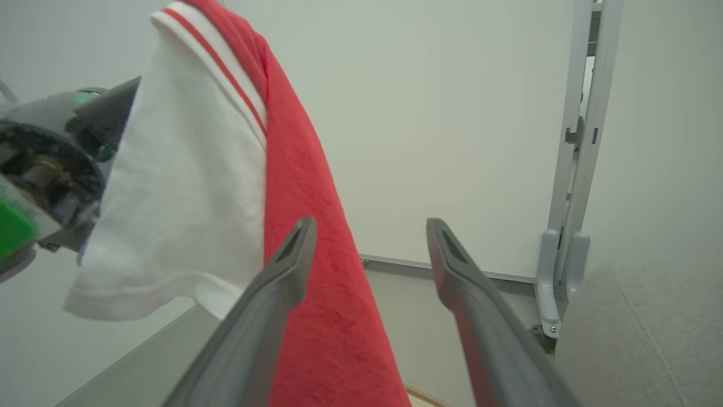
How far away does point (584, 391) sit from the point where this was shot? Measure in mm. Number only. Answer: 355
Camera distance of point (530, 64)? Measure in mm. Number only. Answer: 615
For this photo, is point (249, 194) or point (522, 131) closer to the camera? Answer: point (249, 194)
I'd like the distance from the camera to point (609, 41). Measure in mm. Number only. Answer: 544
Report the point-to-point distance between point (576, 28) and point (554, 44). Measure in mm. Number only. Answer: 46
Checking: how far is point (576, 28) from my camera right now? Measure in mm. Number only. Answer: 560
